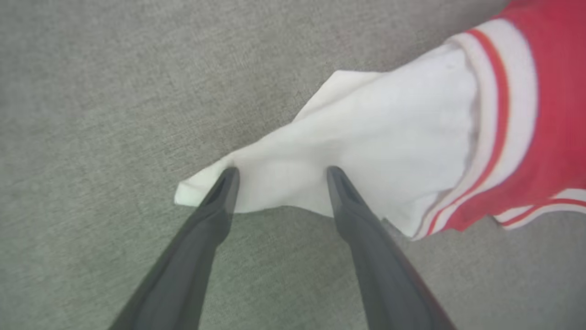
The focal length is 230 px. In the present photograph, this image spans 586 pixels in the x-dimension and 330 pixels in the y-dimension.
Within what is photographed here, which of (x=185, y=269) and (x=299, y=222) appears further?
(x=299, y=222)

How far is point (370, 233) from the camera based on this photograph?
70mm

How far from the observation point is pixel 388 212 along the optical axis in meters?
0.12

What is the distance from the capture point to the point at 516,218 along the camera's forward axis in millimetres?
125

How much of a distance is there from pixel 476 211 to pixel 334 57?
0.12 meters

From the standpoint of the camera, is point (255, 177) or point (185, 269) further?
point (255, 177)

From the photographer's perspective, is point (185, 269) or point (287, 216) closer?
point (185, 269)

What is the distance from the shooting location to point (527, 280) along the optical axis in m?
0.14

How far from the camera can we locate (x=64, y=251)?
0.10 meters

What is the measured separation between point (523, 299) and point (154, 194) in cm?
23.5

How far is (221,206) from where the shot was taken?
0.08 m

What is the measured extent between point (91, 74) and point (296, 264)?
138 mm

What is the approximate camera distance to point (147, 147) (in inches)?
4.18

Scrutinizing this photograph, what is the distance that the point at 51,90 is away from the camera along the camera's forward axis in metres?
0.10

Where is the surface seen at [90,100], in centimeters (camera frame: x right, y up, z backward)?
(-9.7, 2.8, -10.5)

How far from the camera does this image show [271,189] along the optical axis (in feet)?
0.36

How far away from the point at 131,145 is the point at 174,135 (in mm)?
20

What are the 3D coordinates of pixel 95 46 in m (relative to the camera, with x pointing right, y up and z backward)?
(-0.098, 0.057, -0.108)

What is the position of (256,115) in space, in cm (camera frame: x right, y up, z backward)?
(-1.7, 2.2, -11.3)

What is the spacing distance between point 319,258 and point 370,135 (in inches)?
2.63

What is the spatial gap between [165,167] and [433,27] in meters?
0.17
